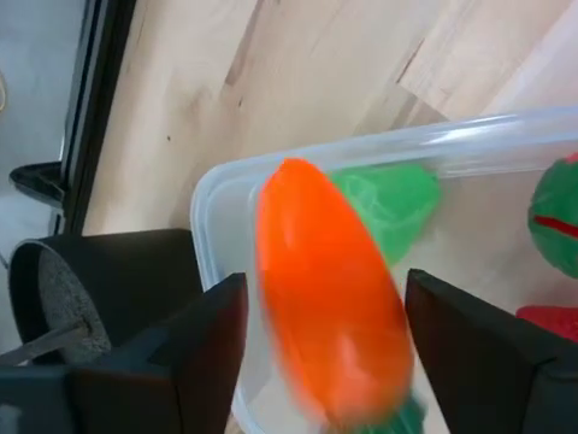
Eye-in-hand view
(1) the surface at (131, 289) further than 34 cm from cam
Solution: No
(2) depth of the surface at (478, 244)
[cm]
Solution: About 17.6 cm.
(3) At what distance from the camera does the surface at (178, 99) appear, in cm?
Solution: Depth: 26.2 cm.
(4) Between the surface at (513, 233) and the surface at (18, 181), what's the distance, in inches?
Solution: Best guess: 15.2 in.
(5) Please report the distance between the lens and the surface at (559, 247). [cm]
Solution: 12.6 cm.
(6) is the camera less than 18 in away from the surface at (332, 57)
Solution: Yes
